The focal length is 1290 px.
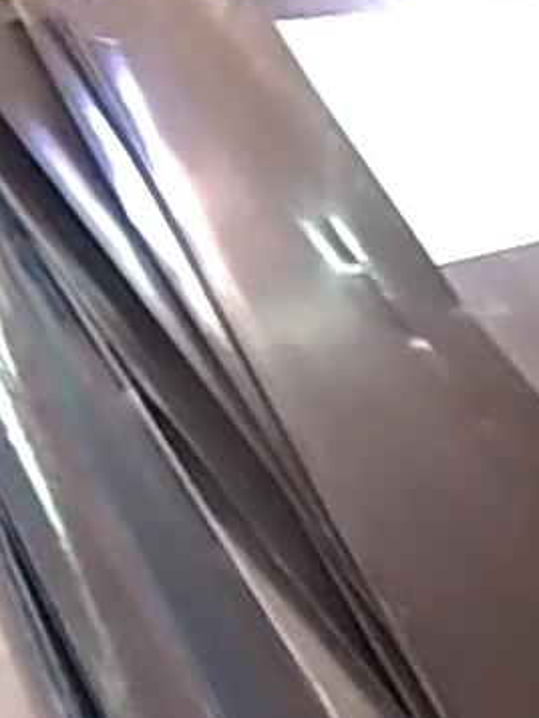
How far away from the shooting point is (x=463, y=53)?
4.874 feet

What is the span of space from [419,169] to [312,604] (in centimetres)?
94.7

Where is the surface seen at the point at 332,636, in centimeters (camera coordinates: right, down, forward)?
(3.4, 14.9, 68.8)

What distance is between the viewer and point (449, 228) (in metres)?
1.573

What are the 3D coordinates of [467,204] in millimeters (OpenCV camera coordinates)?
(224, -174, 1545)

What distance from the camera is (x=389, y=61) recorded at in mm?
1538

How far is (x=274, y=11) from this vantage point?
5.132 feet

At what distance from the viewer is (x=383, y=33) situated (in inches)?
60.17

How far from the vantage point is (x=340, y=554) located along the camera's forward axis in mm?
718

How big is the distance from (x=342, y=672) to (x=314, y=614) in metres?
0.034

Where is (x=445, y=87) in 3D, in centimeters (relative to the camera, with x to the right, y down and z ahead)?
(19.2, -29.9, 151.7)

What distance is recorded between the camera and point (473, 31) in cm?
147.1

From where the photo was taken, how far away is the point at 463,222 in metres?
1.563

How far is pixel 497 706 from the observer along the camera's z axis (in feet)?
2.420
